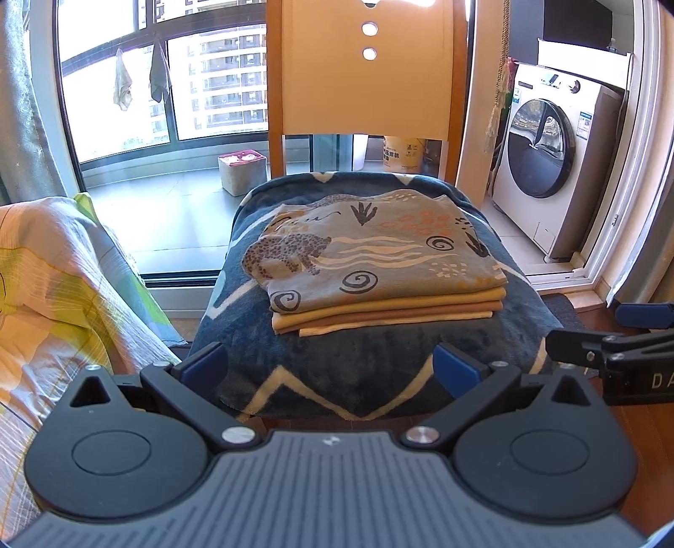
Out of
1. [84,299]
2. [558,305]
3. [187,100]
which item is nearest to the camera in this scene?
[84,299]

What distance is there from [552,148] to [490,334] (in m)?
1.242

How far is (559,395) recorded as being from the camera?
69 millimetres

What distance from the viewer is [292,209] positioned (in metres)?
0.420

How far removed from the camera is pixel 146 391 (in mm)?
77

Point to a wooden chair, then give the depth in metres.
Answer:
(362, 72), 0.496 metres

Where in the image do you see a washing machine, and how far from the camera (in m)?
(548, 169), 1.114 m

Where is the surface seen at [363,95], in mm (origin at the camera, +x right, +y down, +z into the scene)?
(59, -324, 520)

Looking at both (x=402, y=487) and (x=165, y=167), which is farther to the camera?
(x=165, y=167)

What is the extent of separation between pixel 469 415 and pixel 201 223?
1.491 m

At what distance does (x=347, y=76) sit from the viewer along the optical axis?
19.63 inches

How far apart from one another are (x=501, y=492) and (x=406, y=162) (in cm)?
198.4

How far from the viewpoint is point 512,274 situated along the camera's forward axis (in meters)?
0.408

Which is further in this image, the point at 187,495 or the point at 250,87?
the point at 250,87

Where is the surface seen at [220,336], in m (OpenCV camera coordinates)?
(-0.112, 0.068, 0.297)

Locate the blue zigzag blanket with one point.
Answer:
(371,375)

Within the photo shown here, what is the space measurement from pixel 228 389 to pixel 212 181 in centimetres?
173.7

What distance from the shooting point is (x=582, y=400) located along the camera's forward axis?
0.060m

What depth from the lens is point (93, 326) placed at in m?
0.354

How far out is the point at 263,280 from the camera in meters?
0.331
